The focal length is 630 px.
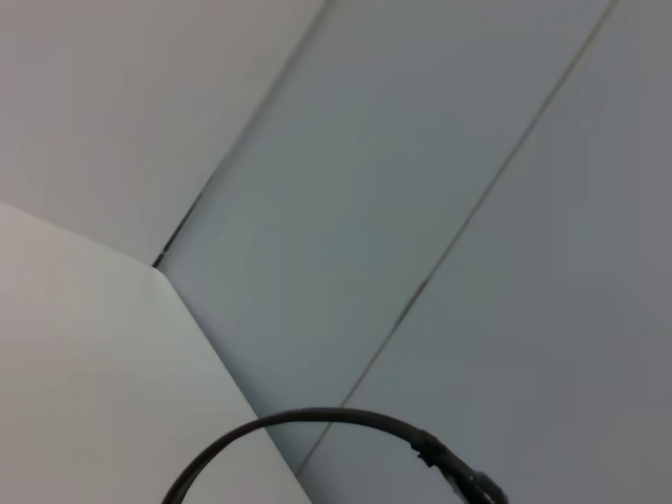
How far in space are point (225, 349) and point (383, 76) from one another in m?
0.339

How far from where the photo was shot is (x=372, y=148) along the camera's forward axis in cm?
64.5

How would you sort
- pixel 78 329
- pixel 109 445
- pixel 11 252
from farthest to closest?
pixel 11 252 → pixel 78 329 → pixel 109 445

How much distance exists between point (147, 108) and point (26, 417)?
43.4 cm

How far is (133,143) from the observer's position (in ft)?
2.442

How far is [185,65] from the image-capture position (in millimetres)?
732

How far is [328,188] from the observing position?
0.671 metres

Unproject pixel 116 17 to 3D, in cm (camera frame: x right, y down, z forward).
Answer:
(-23.8, -24.8, 67.4)

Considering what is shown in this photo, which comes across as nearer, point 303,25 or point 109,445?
point 109,445

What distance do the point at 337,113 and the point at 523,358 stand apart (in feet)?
1.181

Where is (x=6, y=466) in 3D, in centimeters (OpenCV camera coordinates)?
(-18.1, 11.5, 34.4)

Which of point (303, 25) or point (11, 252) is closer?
point (11, 252)

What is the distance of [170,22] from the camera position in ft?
2.306

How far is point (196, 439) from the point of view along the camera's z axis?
0.501 m

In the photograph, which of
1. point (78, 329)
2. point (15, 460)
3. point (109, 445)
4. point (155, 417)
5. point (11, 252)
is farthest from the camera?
point (11, 252)

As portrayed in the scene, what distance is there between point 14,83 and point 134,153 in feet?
0.473

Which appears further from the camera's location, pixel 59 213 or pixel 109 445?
pixel 59 213

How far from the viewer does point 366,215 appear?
62.0cm

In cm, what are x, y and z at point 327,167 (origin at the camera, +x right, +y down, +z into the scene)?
(-1.7, -9.3, 68.3)

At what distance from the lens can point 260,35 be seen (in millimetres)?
760

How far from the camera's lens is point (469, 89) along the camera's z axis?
583mm

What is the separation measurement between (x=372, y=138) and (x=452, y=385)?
0.905ft

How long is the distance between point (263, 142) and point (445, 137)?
27.4cm
